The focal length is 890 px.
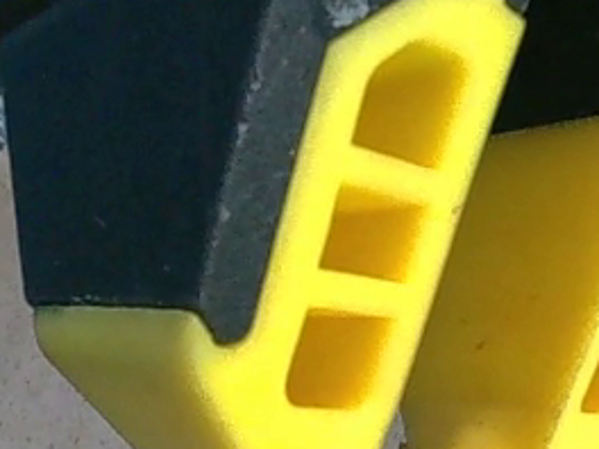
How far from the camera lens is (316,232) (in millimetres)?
72

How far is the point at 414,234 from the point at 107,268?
27 mm

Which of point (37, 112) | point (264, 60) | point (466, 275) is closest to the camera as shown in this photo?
point (264, 60)

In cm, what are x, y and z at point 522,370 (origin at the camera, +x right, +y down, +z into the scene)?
(2.8, 1.8, 10.8)

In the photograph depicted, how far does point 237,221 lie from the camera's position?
0.068m

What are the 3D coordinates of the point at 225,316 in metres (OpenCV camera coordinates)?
(-0.006, 0.007, 0.069)

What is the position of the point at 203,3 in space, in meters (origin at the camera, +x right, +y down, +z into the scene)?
(-0.007, -0.017, 0.072)

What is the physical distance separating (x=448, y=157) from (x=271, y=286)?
20 millimetres

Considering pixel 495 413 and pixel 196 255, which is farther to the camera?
pixel 495 413

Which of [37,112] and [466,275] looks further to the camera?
[466,275]

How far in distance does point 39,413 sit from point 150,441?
39.5cm

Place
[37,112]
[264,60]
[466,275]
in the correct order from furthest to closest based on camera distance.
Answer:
[466,275] → [37,112] → [264,60]

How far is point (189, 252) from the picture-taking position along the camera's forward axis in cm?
6.9

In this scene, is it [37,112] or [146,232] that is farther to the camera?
[37,112]

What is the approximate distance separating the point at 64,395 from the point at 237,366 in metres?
0.405

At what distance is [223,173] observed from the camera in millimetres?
67

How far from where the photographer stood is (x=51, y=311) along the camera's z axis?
0.293 feet

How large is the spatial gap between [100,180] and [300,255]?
22mm

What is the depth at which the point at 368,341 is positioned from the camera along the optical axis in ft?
0.269

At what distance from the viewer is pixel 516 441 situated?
0.106 meters

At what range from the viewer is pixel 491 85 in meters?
0.077

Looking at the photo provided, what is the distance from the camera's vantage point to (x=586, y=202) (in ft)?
0.348
